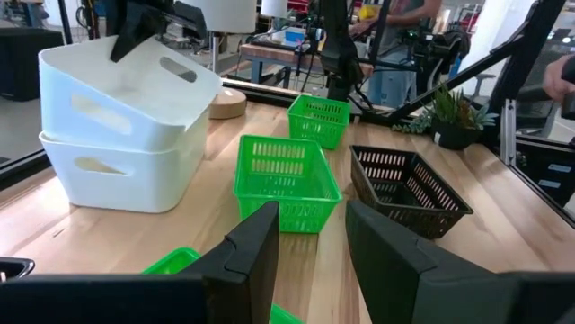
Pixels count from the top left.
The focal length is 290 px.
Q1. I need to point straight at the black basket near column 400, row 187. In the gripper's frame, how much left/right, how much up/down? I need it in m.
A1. 0.164 right / 0.137 down

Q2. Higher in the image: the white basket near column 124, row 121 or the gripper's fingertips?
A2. the white basket near column 124, row 121

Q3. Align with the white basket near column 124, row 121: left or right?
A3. left

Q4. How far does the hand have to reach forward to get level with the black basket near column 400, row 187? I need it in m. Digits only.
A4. 0.325

